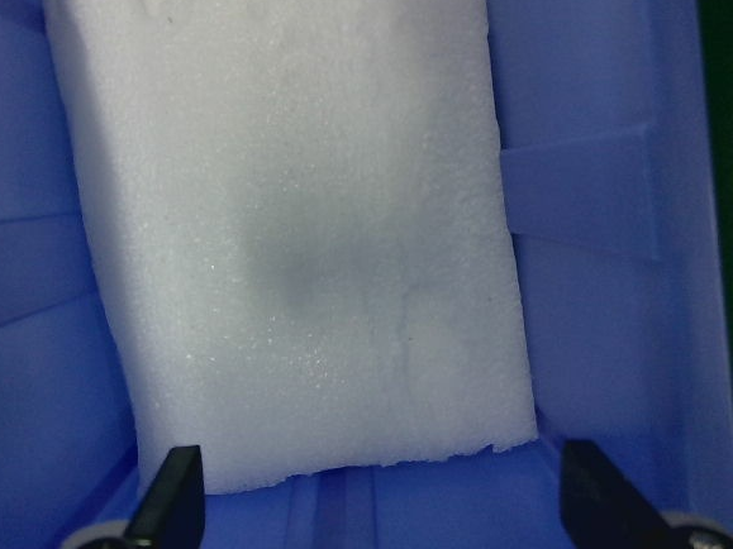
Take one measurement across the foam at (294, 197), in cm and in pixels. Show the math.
Actual size ≈ 16.5 cm
Endpoints: (87, 222), (498, 174)
Apparent size = √((498 - 87)² + (222 - 174)²) = 414 px
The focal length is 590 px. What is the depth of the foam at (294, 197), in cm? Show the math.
Distance = focal length × actual size / apparent size = 590 × 16.5 / 414 = 23.5 cm
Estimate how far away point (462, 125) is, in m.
0.229
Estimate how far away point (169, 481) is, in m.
0.127
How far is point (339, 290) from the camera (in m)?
0.235
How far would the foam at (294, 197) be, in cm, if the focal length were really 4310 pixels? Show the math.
Distance = focal length × actual size / apparent size = 4310 × 16.5 / 414 = 171.8 cm
